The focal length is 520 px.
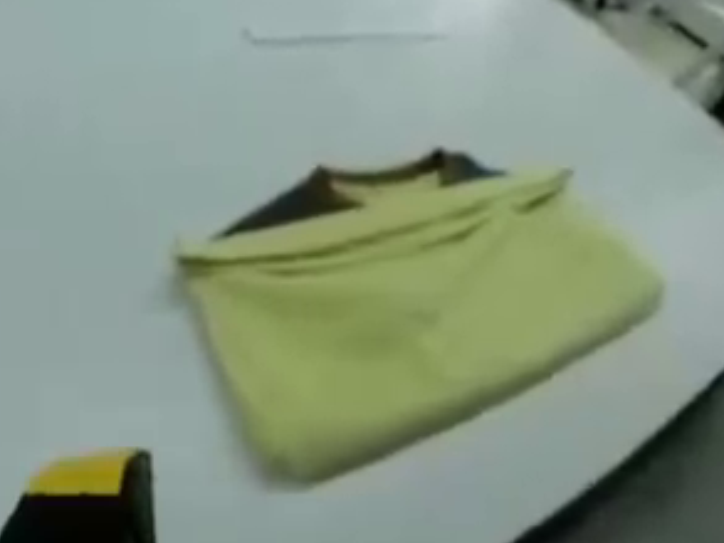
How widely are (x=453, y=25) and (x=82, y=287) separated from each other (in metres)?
0.654

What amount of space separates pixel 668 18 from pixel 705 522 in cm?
518.7

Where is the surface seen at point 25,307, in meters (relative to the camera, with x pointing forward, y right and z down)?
(0.307, -0.234, 0.028)

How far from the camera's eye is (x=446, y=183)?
18.01 inches

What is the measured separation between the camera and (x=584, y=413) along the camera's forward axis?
33.3 cm

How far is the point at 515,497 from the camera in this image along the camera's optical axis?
28.7 cm

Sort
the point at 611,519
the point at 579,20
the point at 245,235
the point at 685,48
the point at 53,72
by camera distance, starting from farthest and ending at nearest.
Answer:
1. the point at 685,48
2. the point at 579,20
3. the point at 53,72
4. the point at 245,235
5. the point at 611,519

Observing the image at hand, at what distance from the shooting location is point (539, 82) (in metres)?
0.666

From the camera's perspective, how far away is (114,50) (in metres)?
0.526

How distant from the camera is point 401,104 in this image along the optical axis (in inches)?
21.64

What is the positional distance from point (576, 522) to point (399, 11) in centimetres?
72.7

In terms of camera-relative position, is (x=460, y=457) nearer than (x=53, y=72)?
Yes

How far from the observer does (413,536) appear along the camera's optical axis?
0.865ft

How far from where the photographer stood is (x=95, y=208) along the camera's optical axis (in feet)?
1.227

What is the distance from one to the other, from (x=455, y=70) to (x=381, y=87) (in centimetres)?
12.9

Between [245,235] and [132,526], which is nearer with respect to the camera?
[132,526]

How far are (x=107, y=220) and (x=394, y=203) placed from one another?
23.1 cm

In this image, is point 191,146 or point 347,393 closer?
point 347,393

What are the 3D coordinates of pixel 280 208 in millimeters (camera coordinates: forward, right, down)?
(405, -64, -48)

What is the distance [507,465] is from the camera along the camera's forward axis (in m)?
0.300

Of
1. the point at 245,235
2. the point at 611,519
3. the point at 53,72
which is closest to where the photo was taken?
the point at 611,519

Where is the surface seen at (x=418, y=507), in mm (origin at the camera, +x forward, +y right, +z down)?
(276, 28, 134)

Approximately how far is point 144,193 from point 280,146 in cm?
13.2
